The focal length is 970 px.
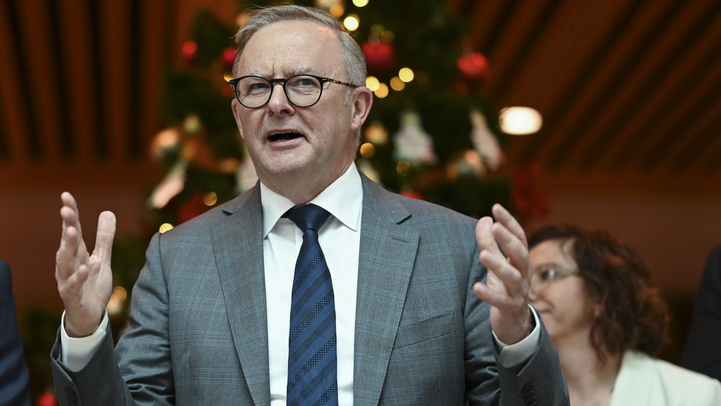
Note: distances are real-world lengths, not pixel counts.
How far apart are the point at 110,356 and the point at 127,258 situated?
2472 mm

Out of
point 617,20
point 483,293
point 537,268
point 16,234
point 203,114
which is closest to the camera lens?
point 483,293

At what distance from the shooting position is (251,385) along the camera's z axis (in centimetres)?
173

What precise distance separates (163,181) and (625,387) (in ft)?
7.43

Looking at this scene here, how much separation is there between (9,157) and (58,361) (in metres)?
8.68

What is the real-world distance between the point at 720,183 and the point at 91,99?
6649 mm

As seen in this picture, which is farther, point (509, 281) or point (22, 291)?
point (22, 291)

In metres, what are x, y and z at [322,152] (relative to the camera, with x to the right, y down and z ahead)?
(-0.07, -0.10, 1.86)

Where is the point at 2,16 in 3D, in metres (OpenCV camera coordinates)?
(-2.67, -1.39, 7.23)

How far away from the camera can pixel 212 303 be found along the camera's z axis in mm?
1843

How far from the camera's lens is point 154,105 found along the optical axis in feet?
28.7

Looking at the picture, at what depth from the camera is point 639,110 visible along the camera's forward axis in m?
8.88

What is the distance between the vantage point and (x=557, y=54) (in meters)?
7.78

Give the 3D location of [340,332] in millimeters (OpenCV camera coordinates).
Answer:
(-36, 240, 1791)

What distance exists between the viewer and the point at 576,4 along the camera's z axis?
23.0 ft

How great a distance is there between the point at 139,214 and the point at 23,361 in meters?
7.82

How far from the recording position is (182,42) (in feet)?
23.5

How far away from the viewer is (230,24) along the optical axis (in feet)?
13.9

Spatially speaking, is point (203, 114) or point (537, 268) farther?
point (203, 114)

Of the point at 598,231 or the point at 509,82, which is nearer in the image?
the point at 598,231

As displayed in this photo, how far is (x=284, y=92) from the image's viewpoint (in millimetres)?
1832

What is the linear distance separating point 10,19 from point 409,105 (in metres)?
4.81

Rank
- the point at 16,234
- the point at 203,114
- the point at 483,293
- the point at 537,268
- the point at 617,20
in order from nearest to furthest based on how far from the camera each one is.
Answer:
the point at 483,293 < the point at 537,268 < the point at 203,114 < the point at 617,20 < the point at 16,234
